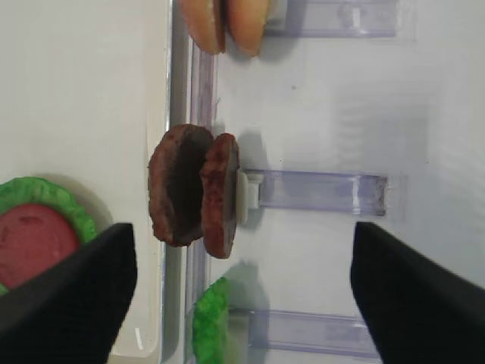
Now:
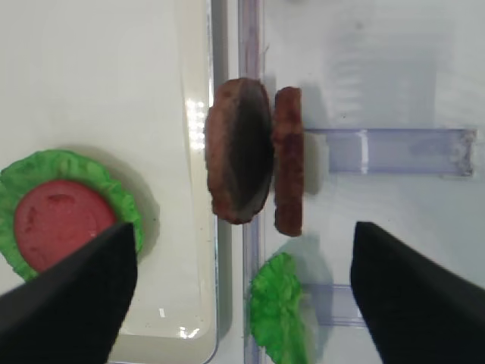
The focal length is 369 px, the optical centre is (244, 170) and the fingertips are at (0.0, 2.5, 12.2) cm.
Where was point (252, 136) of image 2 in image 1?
[193, 172]
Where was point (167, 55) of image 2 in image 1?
[134, 103]
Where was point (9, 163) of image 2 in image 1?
out of view
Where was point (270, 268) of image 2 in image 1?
[213, 292]
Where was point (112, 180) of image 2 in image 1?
[77, 206]
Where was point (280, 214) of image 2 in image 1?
[205, 237]
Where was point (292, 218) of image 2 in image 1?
[215, 241]
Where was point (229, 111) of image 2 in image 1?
[170, 151]
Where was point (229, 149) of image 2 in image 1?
[168, 181]
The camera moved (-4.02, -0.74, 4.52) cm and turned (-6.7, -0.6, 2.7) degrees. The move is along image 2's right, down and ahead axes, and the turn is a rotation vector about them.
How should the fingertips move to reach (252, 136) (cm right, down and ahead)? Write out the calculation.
Same point in image 1: (193, 172)
Lens distortion: small
Without the rotation = (193, 172) rotated by (6.7, 0.6, -2.7) degrees = (196, 131)
Parallax in x = 196 - 252 = -56 px
Pixels from centre = 196 - 244 = -48 px
Depth = (focal length · move right - pixels from centre · move ahead) / parallax = (369 · (-4.02) - (-48) · 4.52) / (-56) = (-1483.38 - (-216.96)) / (-56) = -1266.42 / (-56) = 22.6 cm
Right of the camera = (x - centre x) · depth / focal length = (252 - 244) · 22.6 / 369 = 0.5 cm
Down from the camera = (y - centre y) · depth / focal length = (136 - 170) · 22.6 / 369 = -2.1 cm
Offset = (right, down, depth) - fingertips = (0.5, -2.1, 22.6) - (0.0, 2.5, 12.2) = (0.5, -4.6, 10.4) cm
Would the fingertips close on that exact spot? no
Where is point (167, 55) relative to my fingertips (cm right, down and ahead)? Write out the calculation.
Same point in image 1: (134, 103)
Lens distortion: small
Without the rotation = (134, 103) rotated by (6.7, 0.6, -2.7) degrees = (131, 63)
Parallax in x = 131 - 167 = -36 px
Pixels from centre = 131 - 244 = -113 px
Depth = (focal length · move right - pixels from centre · move ahead) / parallax = (369 · (-4.02) - (-113) · 4.52) / (-36) = (-1483.38 - (-510.76)) / (-36) = -972.62 / (-36) = 27.0 cm
Right of the camera = (x - centre x) · depth / focal length = (167 - 244) · 27.0 / 369 = -5.6 cm
Down from the camera = (y - centre y) · depth / focal length = (55 - 170) · 27.0 / 369 = -8.4 cm
Offset = (right, down, depth) - fingertips = (-5.6, -8.4, 27.0) - (0.0, 2.5, 12.2) = (-5.6, -10.9, 14.8) cm
Would the fingertips close on that exact spot? no
